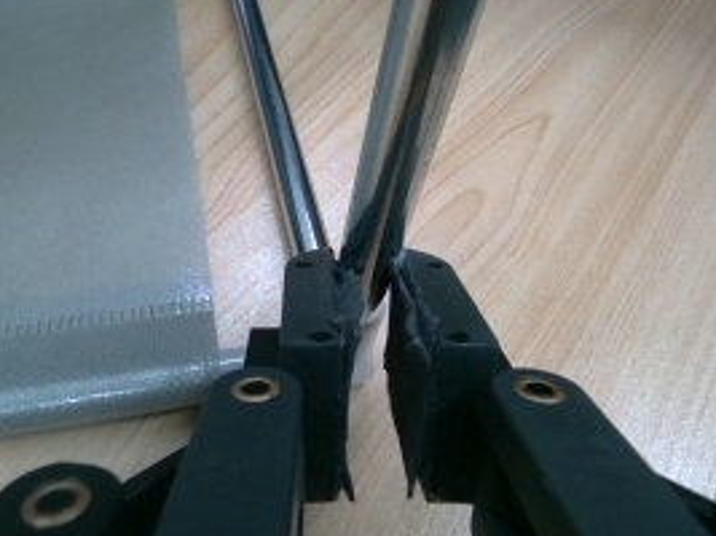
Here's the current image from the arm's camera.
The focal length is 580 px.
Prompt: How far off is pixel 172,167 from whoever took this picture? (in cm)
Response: 16.4

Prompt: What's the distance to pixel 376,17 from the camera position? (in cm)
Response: 22.8

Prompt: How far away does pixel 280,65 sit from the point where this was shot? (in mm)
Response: 200

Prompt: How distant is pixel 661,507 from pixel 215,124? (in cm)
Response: 15.7

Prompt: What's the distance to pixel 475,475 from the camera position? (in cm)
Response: 8.0

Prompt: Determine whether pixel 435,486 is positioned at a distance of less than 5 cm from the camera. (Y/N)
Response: N

